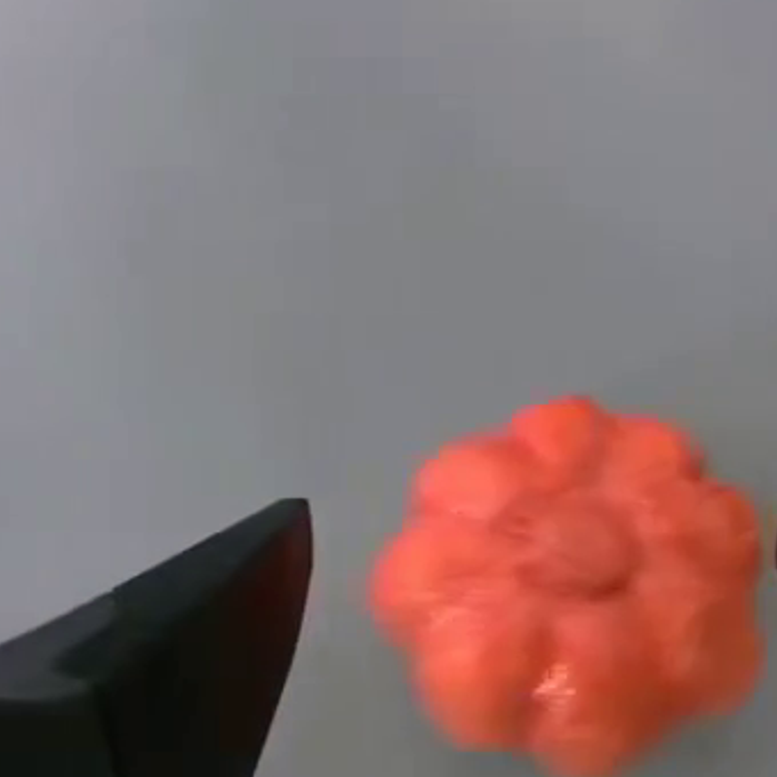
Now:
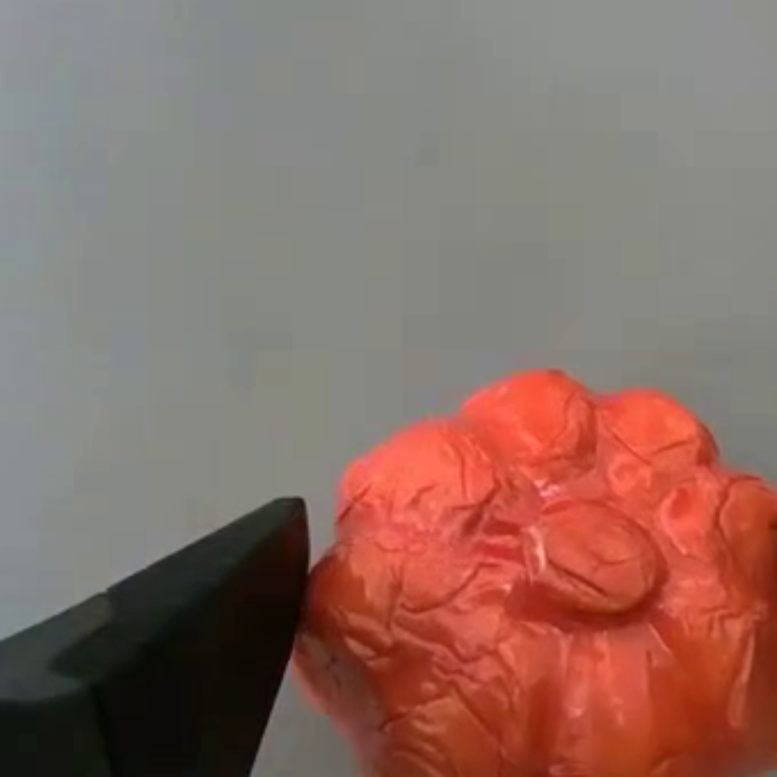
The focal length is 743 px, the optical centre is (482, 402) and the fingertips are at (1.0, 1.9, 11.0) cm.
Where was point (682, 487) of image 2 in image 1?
[663, 496]
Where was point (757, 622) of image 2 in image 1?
[713, 600]
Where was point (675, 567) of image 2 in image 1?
[649, 557]
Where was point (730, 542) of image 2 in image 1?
[697, 539]
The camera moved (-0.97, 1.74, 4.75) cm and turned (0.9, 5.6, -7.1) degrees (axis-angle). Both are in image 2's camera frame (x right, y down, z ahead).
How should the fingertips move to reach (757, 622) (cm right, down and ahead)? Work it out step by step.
Same point in image 1: (713, 600)
Lens distortion: small
Without the rotation = (713, 600) rotated by (-0.9, -5.6, 7.1) degrees = (610, 630)
Parallax in x = 610 - 757 = -147 px
Pixels from centre = 610 - 482 = 128 px
Depth = (focal length * move right - pixels from centre * move ahead) / parallax = (743 * (-0.97) - 128 * 4.75) / (-147) = (-720.71 - 608) / (-147) = -1328.71 / (-147) = 9.0 cm
Right of the camera = (x - centre x) * depth / focal length = (757 - 482) * 9.0 / 743 = 3.3 cm
Down from the camera = (y - centre y) * depth / focal length = (622 - 402) * 9.0 / 743 = 2.7 cm
From the fingertips = (right, down, depth) - fingertips = (3.3, 2.7, 9.0) - (1.0, 1.9, 11.0) = (2.3, 0.8, -2.0) cm
Between the fingers? maybe
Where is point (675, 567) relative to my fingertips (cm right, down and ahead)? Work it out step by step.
Same point in image 1: (649, 557)
Lens distortion: small
Without the rotation = (649, 557) rotated by (-0.9, -5.6, 7.1) degrees = (554, 581)
Parallax in x = 554 - 675 = -121 px
Pixels from centre = 554 - 482 = 72 px
Depth = (focal length * move right - pixels from centre * move ahead) / parallax = (743 * (-0.97) - 72 * 4.75) / (-121) = (-720.71 - 342) / (-121) = -1062.71 / (-121) = 8.8 cm
Right of the camera = (x - centre x) * depth / focal length = (675 - 482) * 8.8 / 743 = 2.3 cm
Down from the camera = (y - centre y) * depth / focal length = (567 - 402) * 8.8 / 743 = 2.0 cm
From the fingertips = (right, down, depth) - fingertips = (2.3, 2.0, 8.8) - (1.0, 1.9, 11.0) = (1.3, 0.1, -2.2) cm
Between the fingers? yes
